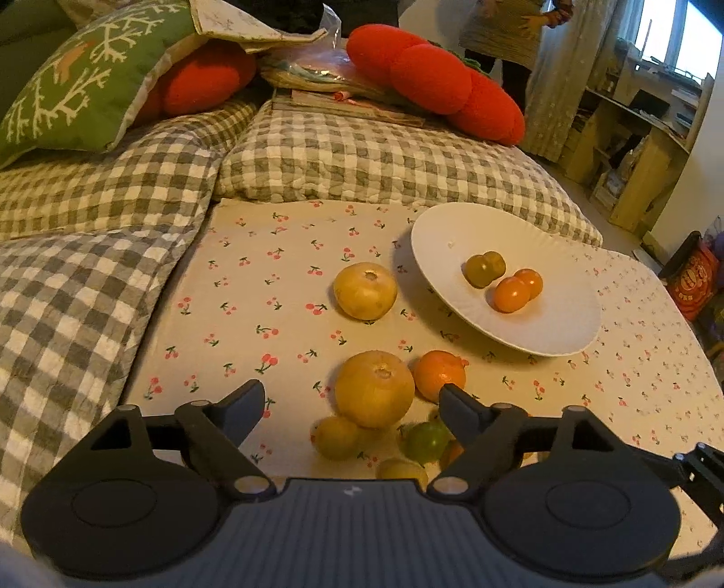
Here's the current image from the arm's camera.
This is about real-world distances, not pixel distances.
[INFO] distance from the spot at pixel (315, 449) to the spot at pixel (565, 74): 254.9 cm
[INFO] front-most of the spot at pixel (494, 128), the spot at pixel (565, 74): the spot at pixel (494, 128)
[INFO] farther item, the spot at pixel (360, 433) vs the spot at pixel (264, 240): the spot at pixel (264, 240)
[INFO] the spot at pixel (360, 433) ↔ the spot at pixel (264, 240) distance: 21.2 cm
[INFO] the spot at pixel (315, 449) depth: 20.2 cm
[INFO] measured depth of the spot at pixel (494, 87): 44.1 cm
